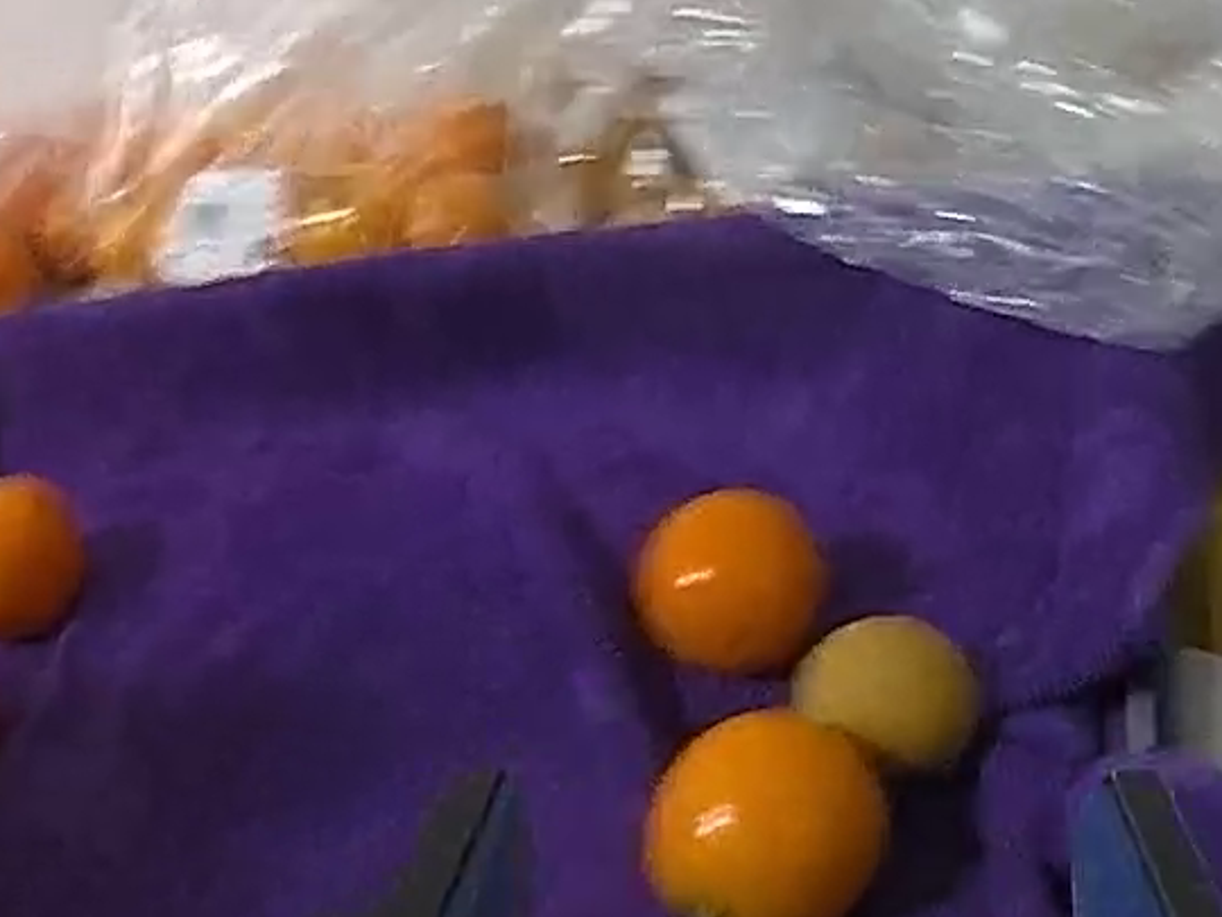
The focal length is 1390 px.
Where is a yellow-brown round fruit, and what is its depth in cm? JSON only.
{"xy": [883, 680], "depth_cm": 21.1}
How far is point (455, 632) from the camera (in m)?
0.271
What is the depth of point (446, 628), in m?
0.273
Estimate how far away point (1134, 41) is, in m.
0.293
